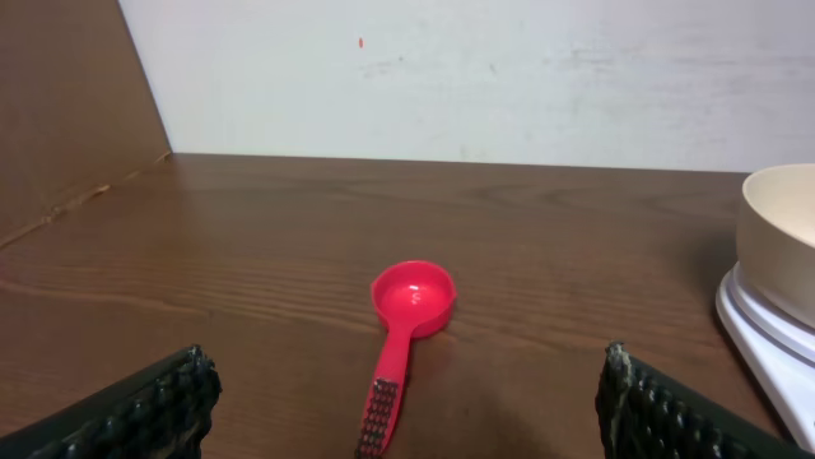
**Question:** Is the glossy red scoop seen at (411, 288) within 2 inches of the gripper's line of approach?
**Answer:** no

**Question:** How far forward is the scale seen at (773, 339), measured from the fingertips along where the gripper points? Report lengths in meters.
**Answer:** ~0.142 meters

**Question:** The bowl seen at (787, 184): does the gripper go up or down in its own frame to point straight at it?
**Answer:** down

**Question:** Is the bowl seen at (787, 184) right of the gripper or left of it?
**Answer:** right

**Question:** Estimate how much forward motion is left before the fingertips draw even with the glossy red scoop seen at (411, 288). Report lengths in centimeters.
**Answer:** ~21.8 centimeters

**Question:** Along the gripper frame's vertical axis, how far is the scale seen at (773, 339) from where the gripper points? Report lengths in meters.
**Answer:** down: 0.113 meters

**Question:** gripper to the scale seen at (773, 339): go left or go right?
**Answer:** right

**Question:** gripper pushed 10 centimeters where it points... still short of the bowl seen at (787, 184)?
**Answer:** yes

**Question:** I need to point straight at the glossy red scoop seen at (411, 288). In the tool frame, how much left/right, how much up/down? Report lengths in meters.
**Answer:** right: 0.001 meters, down: 0.124 meters

